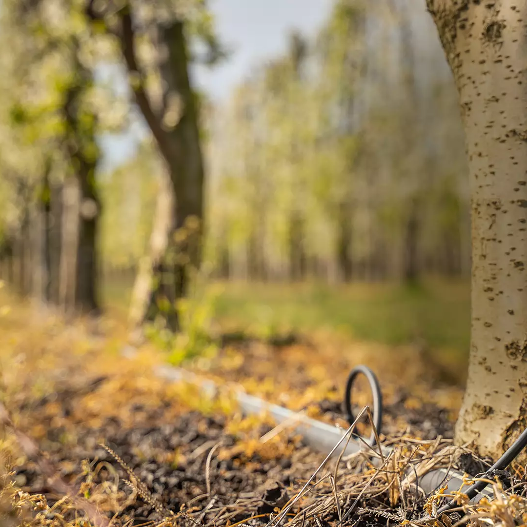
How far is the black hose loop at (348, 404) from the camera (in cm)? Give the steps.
Endpoints: (369, 367), (369, 443)
Physical size ≈ 7.4 cm
Apparent size = 443 − 367 = 76 px
Focal length ≈ 1180 px
Distance from the camera = focal length × physical size / apparent size = 1180 × 7.4 / 76 = 114.9 cm
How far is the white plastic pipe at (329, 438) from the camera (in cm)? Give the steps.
Endpoints: (154, 372), (463, 487)
Physical size ≈ 35.3 cm
Apparent size = √((463 − 154)² + (487 − 372)²) = 330 px
Distance from the camera = focal length × physical size / apparent size = 1180 × 35.3 / 330 = 126.2 cm
